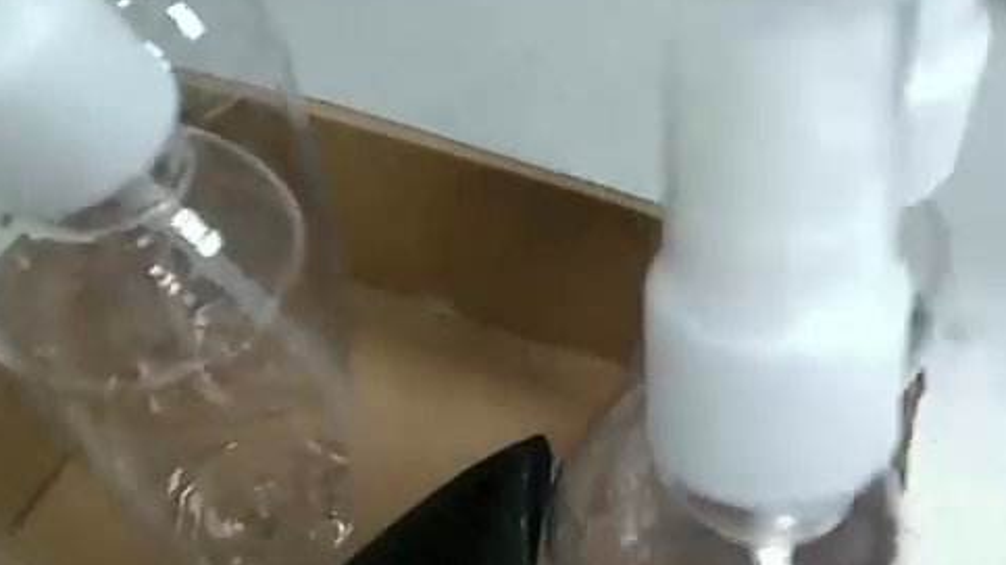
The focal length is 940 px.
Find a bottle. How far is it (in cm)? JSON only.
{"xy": [136, 288], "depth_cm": 11.3}
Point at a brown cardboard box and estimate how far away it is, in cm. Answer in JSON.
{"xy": [498, 269], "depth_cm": 20.8}
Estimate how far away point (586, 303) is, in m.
0.209
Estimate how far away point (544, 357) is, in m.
0.221
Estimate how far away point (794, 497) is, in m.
0.079
